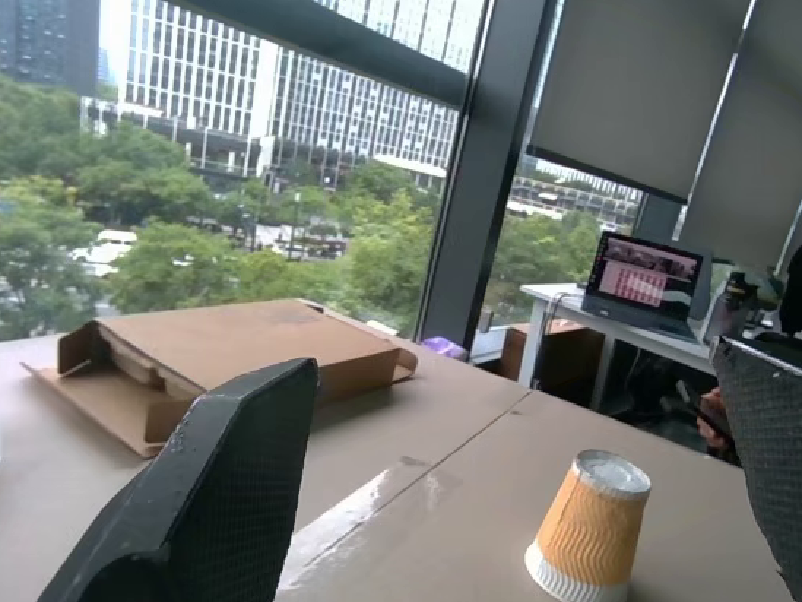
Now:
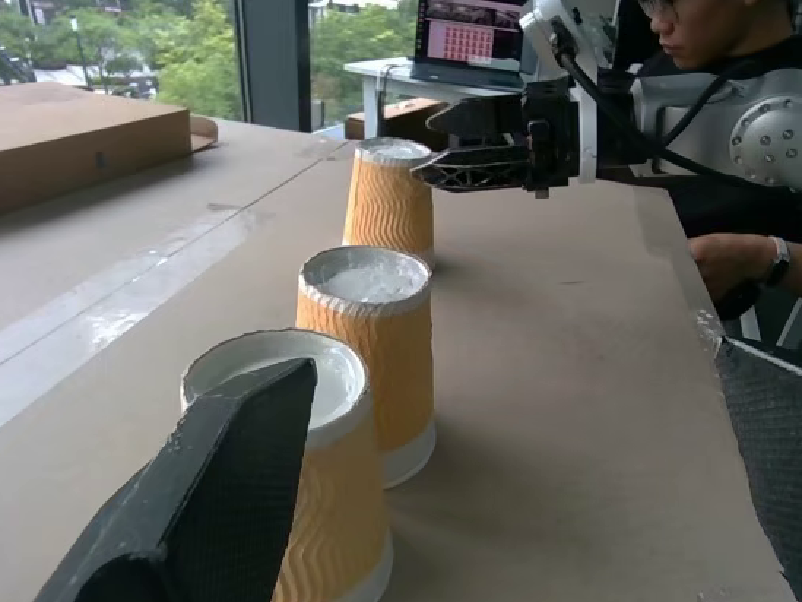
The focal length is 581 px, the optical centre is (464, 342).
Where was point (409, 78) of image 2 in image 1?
[580, 309]
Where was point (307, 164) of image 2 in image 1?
[494, 416]
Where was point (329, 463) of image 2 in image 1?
out of view
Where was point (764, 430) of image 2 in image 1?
on the gripper
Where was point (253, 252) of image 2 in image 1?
[440, 535]
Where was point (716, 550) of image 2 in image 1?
out of view
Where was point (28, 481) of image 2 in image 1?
out of view
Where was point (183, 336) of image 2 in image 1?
out of view
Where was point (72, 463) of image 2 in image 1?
out of view
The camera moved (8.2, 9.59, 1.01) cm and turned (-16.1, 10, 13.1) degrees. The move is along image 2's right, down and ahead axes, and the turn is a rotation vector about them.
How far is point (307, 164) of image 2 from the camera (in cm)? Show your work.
In image 1: (494, 416)
Lens distortion: small
Without the rotation = (494, 416) rotated by (16.1, -10, -13.1) degrees = (390, 256)
Shift in y = 256 - 164 = 92 px
Pixels from centre = 256 - 342 = -86 px
Depth = (focal length × move down - pixels from centre × move ahead) / shift = (581 × 9.59 - (-86) × 1.01) / 92 = (5571.79 - (-86.86)) / 92 = 5658.65 / 92 = 61.5 cm
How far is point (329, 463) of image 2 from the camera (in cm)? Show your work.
In image 1: out of view, so can't triangulate
Estimated depth ≈ 16.2 cm
